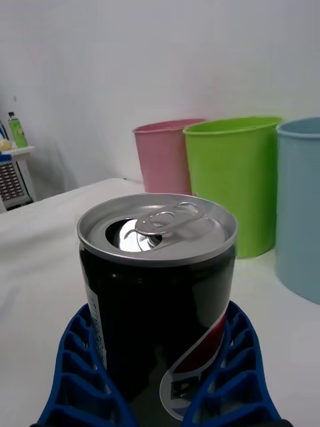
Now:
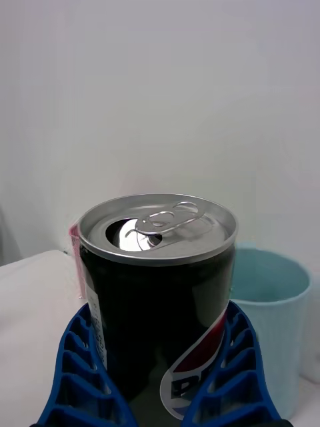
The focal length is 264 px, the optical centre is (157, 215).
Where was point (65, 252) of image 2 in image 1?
[124, 178]
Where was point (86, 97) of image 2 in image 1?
out of view
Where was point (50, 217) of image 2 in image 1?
[106, 144]
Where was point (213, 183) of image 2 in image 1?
[299, 45]
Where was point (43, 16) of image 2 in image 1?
out of view
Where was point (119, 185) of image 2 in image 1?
[179, 84]
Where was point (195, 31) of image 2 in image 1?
out of view
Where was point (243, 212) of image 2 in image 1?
out of view
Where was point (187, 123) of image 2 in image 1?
out of view
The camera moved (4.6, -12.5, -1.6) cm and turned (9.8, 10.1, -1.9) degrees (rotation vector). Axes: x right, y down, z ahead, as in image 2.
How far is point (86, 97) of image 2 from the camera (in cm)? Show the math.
In image 1: out of view, so can't triangulate
Depth ≈ 68.8 cm
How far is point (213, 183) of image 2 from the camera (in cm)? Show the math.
In image 1: (299, 45)
Lens distortion: too large to triangulate
Depth ≈ 49.0 cm
